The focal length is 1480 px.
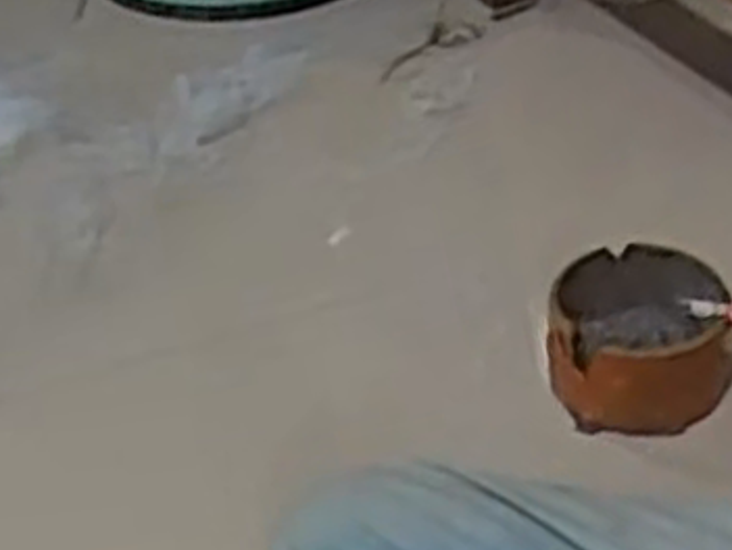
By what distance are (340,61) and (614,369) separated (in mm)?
368

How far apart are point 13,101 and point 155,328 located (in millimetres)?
240

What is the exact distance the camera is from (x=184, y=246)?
82.9 centimetres

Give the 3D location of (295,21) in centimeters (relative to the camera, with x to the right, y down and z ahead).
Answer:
(-4.9, -17.3, 102.3)

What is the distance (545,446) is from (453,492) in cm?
18.6

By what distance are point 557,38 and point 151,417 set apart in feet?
1.34

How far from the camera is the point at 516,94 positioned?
0.94m

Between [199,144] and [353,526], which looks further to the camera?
[199,144]

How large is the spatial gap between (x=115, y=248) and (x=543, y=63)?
0.32 m

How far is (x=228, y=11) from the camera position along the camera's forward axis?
1.04 meters

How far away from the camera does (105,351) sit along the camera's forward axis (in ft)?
2.53

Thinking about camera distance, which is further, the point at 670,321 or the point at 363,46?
the point at 363,46

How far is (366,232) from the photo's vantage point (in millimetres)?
834

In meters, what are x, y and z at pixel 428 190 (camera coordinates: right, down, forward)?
(0.036, -0.048, 0.850)

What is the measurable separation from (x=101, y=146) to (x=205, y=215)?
0.10m

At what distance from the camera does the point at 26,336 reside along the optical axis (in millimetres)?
769

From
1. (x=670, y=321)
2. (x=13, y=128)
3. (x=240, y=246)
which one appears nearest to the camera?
(x=670, y=321)

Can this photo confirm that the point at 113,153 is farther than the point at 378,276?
Yes

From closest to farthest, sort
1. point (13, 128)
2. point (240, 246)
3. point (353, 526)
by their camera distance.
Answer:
point (353, 526), point (240, 246), point (13, 128)

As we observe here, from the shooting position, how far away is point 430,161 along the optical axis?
34.29 inches

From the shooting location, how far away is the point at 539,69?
969 millimetres

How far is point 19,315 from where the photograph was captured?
77.3 cm

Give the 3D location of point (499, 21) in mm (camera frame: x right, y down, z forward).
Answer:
(90, -170, 1009)
